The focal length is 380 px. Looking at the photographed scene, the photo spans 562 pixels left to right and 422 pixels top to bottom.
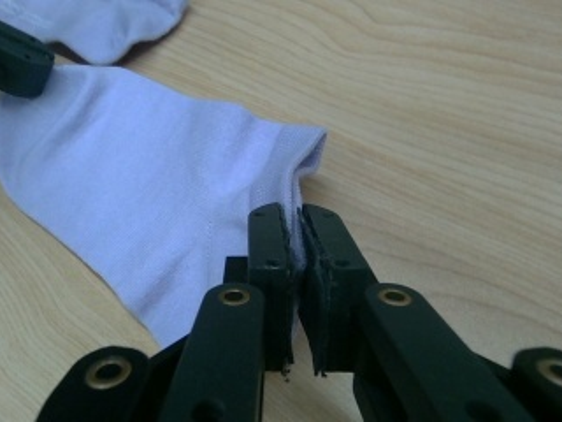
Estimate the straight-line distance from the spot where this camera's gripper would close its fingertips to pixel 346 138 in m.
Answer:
0.07

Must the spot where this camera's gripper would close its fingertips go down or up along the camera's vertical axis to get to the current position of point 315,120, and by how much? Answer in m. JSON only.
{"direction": "up", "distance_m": 0.046}

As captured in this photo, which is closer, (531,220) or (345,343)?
(345,343)

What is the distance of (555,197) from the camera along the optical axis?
0.14 m

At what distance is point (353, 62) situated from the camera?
7.27 inches

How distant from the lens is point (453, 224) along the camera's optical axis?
0.14 metres

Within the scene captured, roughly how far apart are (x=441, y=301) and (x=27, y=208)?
17.1cm

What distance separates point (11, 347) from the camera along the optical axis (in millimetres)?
133

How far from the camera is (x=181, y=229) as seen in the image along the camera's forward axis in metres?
0.14

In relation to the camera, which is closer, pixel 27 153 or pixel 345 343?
pixel 345 343

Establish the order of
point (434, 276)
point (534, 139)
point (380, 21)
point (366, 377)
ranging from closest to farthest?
1. point (366, 377)
2. point (434, 276)
3. point (534, 139)
4. point (380, 21)

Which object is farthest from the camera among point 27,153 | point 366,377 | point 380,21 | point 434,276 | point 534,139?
point 380,21

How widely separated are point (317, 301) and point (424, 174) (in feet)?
0.30

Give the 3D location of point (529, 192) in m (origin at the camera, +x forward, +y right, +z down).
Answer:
(0.143, 0.090, -0.007)

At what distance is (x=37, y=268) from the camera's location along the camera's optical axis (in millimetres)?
147

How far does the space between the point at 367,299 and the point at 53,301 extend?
0.12 m

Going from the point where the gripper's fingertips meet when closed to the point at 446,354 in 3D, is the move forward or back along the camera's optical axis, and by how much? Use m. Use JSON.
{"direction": "back", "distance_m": 0.056}

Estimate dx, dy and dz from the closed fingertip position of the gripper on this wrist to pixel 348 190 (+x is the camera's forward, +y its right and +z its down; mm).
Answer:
(38, 24, -14)

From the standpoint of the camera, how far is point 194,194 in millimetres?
145

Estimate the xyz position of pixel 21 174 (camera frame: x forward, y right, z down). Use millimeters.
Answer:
(170, -121, -17)

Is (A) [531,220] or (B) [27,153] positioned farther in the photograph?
(B) [27,153]

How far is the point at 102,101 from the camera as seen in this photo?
0.18 metres

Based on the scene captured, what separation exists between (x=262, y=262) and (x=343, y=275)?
0.63 inches

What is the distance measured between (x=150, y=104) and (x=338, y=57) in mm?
94

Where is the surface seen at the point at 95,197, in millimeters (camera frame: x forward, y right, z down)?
(160, -80, -6)

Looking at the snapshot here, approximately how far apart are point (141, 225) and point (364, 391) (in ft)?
0.34

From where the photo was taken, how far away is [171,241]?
13.4 centimetres
